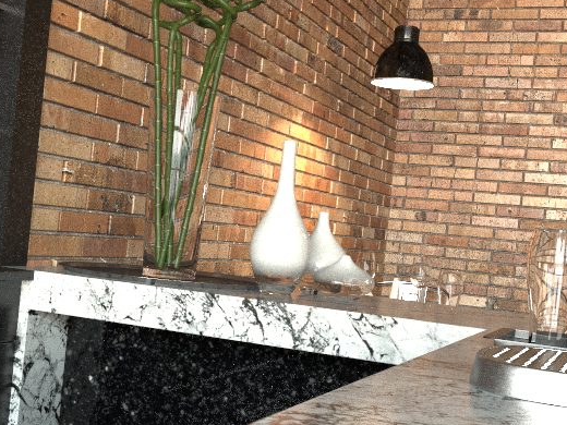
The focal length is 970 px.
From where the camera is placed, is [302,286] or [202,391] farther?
[302,286]

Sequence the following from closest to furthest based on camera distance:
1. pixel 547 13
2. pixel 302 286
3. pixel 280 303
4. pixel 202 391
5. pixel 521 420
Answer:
pixel 521 420, pixel 280 303, pixel 202 391, pixel 302 286, pixel 547 13

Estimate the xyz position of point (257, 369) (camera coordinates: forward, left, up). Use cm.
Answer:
(242, 6, -39)

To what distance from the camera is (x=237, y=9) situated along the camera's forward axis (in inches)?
107

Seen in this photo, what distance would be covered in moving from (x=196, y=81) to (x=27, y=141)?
1099 millimetres

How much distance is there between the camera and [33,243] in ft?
8.57

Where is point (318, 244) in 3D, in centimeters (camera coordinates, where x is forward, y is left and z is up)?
(263, -9, -9)

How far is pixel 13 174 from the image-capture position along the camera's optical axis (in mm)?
2485

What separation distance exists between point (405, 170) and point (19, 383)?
4.29 m

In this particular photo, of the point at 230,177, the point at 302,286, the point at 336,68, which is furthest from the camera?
the point at 336,68

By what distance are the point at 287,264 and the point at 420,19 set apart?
14.0 ft

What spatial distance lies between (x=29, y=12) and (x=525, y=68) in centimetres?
427

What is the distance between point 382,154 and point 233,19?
143 inches

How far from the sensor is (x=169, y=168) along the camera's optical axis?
2620mm

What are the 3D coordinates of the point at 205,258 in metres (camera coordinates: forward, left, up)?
(3.73, 0.30, -0.18)

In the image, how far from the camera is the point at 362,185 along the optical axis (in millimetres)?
5738

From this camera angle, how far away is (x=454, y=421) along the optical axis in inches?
36.2

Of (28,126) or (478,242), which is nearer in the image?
(28,126)

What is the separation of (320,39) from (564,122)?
6.54 ft

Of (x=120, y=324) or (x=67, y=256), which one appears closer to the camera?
(x=120, y=324)

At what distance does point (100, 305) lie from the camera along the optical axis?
2.35 m

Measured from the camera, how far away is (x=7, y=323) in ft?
7.84

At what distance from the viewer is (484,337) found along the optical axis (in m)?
1.65
